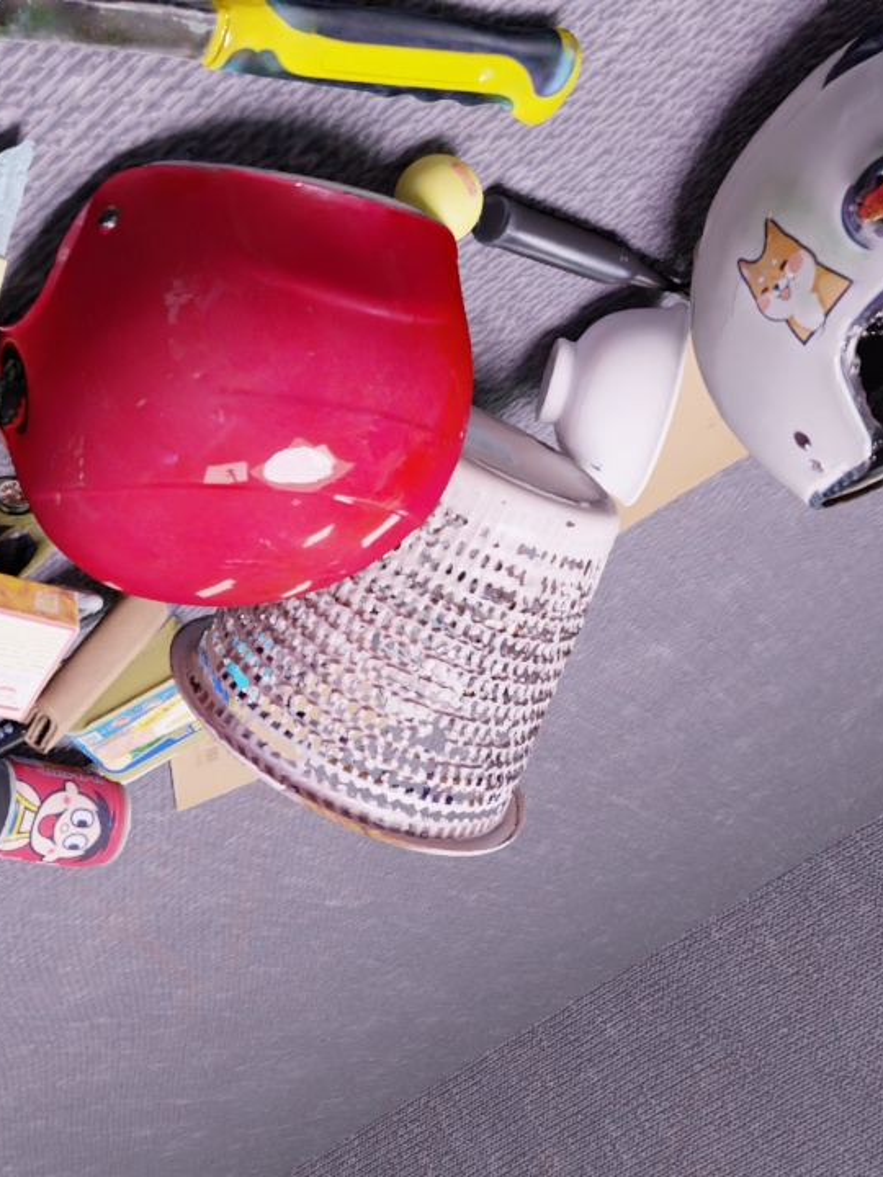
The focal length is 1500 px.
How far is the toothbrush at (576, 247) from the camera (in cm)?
80.0
